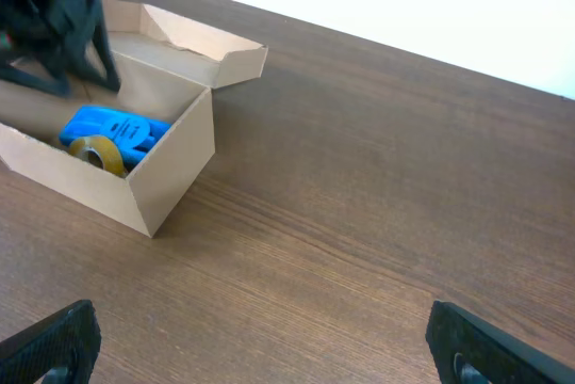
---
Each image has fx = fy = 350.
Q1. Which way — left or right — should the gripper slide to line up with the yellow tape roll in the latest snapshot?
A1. left

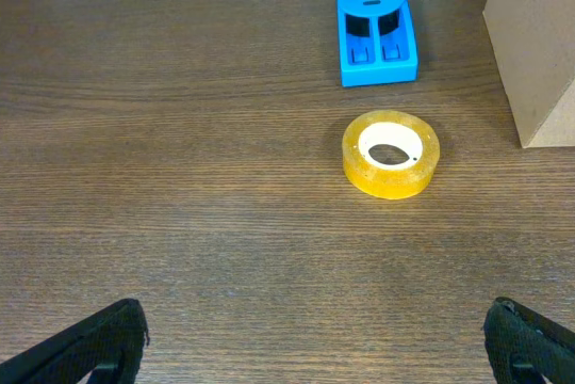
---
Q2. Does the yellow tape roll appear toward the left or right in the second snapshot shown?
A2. right

